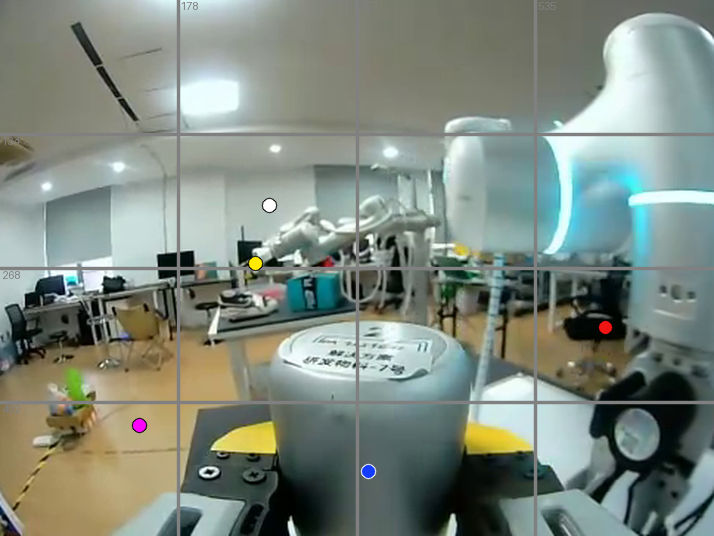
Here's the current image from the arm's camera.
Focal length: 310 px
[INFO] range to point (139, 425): 1.6 m
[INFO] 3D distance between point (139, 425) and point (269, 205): 3.8 m
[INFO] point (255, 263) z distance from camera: 1.6 m
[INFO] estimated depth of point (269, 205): 4.8 m
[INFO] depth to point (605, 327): 1.6 m
